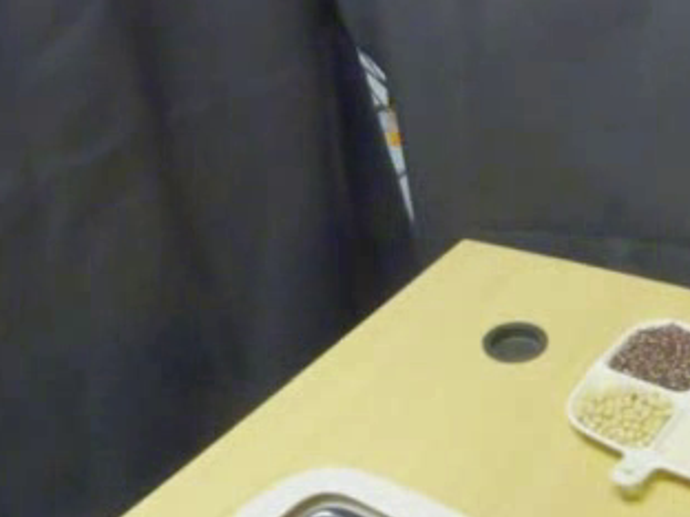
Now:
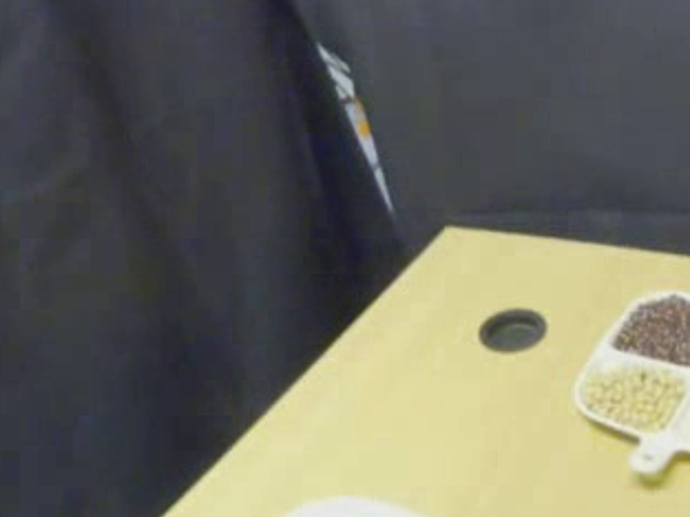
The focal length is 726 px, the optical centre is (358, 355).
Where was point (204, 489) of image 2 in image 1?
[202, 463]
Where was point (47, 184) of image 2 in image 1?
[87, 159]
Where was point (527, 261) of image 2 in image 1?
[536, 279]
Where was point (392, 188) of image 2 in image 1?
[415, 197]
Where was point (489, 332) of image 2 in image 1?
[493, 341]
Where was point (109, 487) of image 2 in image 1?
[107, 456]
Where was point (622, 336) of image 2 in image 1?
[618, 357]
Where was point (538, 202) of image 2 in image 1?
[555, 221]
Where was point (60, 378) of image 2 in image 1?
[75, 346]
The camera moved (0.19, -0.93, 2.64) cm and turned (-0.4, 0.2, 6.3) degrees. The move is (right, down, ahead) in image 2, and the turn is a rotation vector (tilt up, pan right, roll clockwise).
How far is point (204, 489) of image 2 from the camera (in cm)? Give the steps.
Same point in image 1: (202, 463)
Lens distortion: too large to triangulate
Estimated depth ≈ 53.5 cm
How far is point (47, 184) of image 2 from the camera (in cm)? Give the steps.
Same point in image 1: (87, 159)
Lens distortion: too large to triangulate
Estimated depth ≈ 61.6 cm
